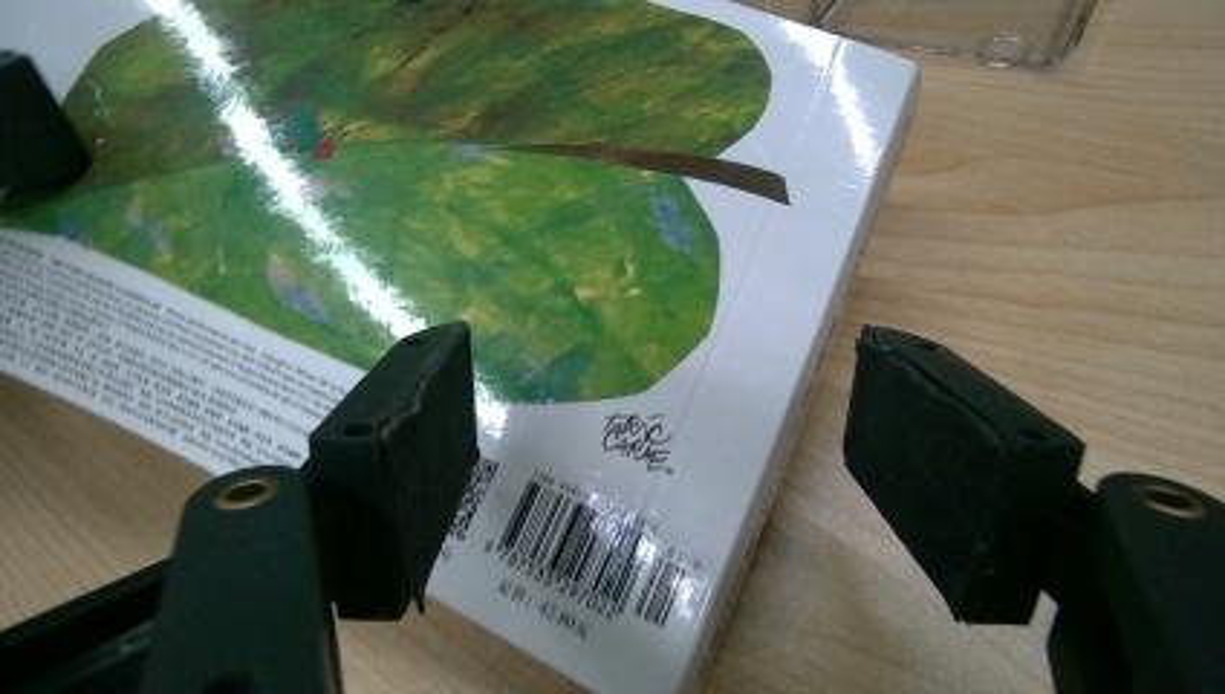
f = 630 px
<question>I'm curious how long the barcode at pixel (585, 545) is.</question>
<answer>29 millimeters.</answer>
